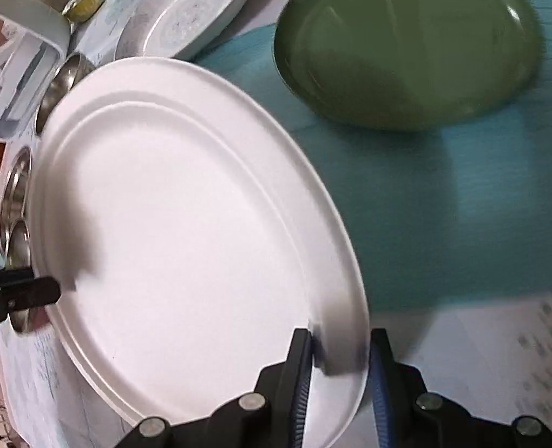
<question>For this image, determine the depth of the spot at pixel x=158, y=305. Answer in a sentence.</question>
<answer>The photo places the spot at pixel x=158, y=305 at a depth of 6.7 inches.</answer>
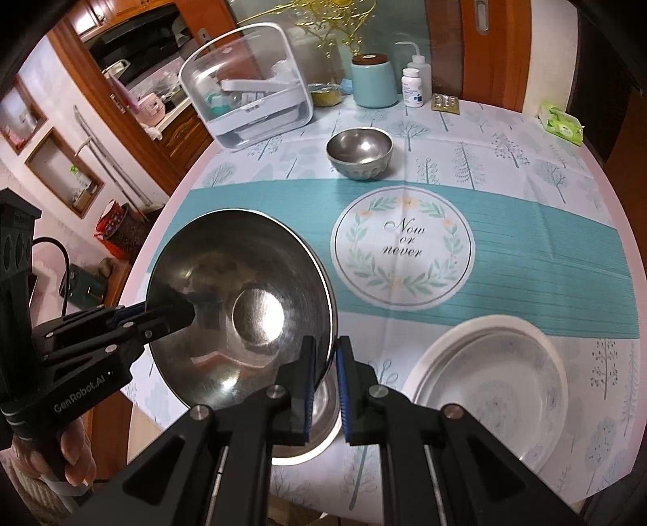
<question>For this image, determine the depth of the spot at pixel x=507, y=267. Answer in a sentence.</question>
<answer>The photo places the spot at pixel x=507, y=267 at a depth of 10.6 inches.</answer>
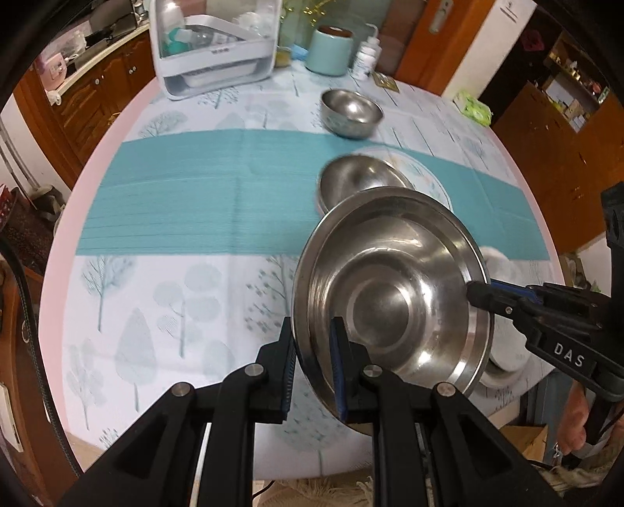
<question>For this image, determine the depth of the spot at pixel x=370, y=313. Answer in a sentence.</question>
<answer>The photo places the spot at pixel x=370, y=313 at a depth of 6.4 inches.</answer>
